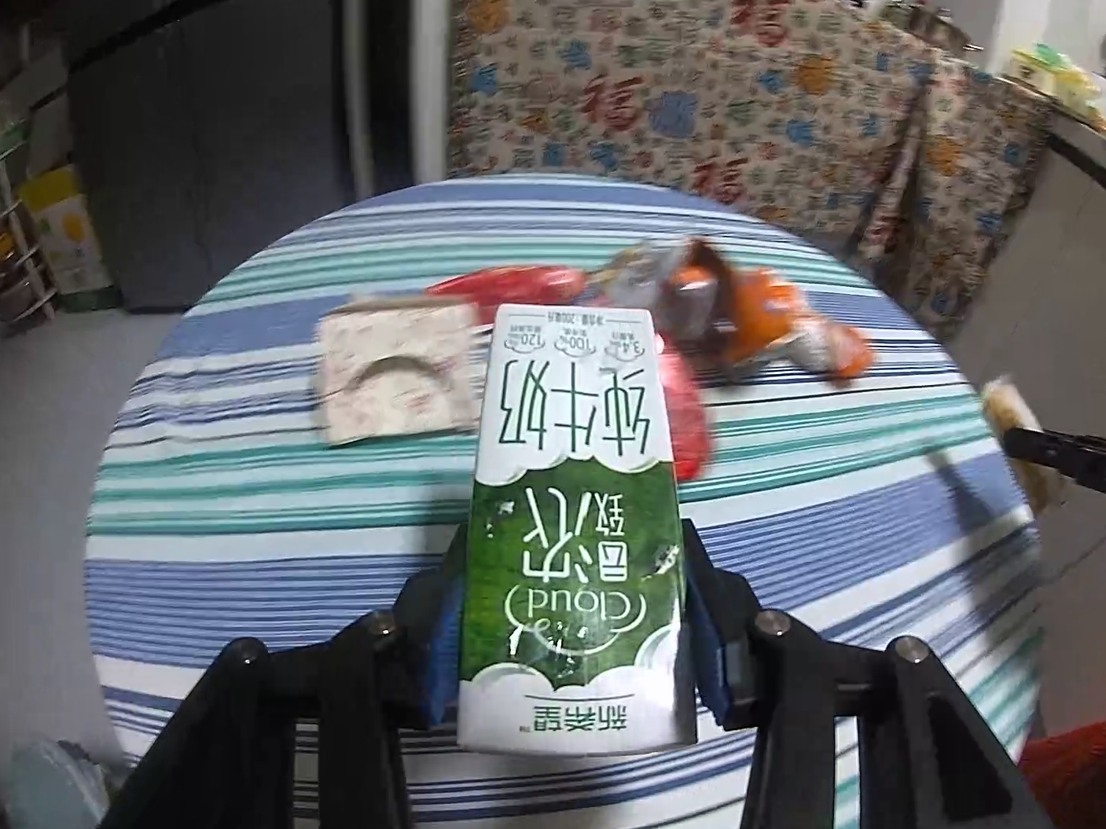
[request] How wide must the gripper open to fit around the milk carton seen at [575, 487] (inches)? Answer in JSON.
[reply] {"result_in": 1.8}
[request] What distance separates the milk carton seen at [575, 487] from the camera (inches)? Answer in JSON.
[reply] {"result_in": 4.1}
